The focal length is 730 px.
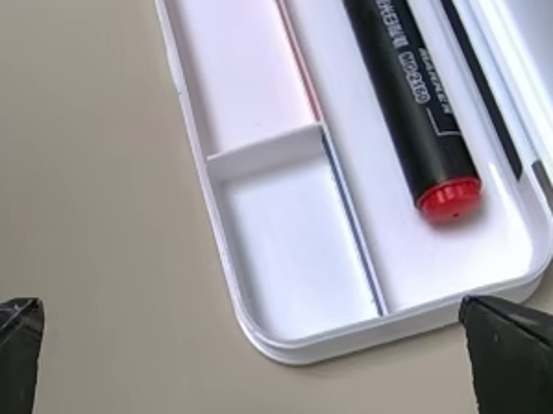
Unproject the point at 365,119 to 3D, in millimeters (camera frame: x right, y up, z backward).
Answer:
(26, 25, -224)

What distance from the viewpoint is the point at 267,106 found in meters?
0.230

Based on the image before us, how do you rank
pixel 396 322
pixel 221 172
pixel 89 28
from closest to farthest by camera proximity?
pixel 396 322 < pixel 221 172 < pixel 89 28

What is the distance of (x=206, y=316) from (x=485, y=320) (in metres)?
0.107

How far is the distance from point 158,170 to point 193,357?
6.1 centimetres

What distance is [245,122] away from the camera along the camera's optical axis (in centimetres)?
22.9

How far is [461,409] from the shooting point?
189 mm

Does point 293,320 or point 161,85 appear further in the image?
point 161,85

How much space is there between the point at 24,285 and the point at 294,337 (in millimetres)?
86

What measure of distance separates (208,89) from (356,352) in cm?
9.5

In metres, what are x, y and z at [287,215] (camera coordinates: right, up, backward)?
(0.003, -0.003, -0.215)

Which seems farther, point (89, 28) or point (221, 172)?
point (89, 28)

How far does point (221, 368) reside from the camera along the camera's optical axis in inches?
7.91

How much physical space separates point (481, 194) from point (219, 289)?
0.254ft

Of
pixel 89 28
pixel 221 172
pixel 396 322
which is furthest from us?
pixel 89 28

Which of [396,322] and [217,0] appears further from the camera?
[217,0]

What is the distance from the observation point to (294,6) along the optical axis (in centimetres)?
24.4

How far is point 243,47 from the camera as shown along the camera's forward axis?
240 mm

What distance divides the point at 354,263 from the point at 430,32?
2.96 inches

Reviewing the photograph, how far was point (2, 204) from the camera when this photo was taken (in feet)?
0.756

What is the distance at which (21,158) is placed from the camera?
0.776 feet

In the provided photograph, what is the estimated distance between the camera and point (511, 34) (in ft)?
0.699

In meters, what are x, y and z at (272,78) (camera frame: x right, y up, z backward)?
(-0.002, 0.040, -0.234)
